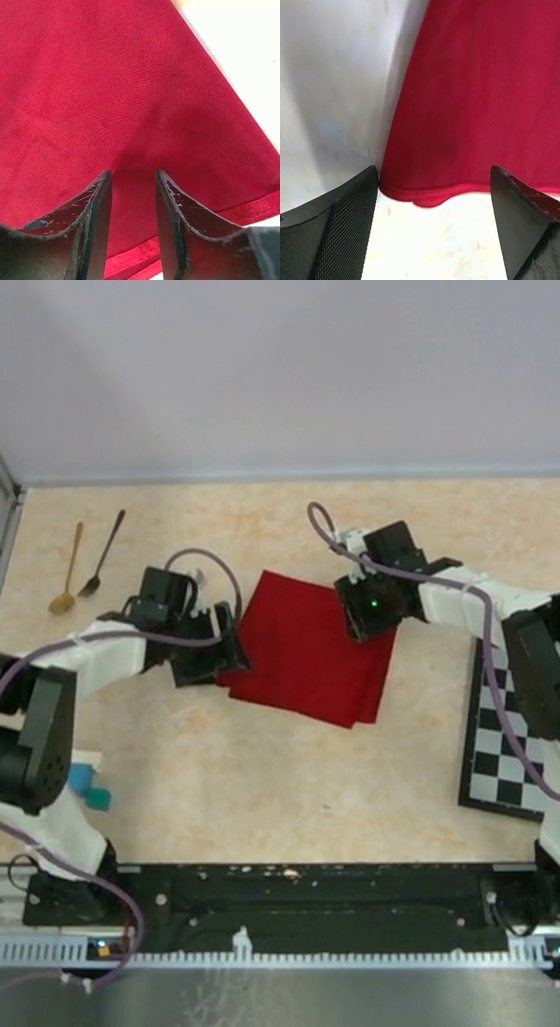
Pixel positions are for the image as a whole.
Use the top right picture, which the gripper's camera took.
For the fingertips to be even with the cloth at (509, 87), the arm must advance 6 centimetres.
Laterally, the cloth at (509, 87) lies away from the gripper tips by 5 centimetres right.
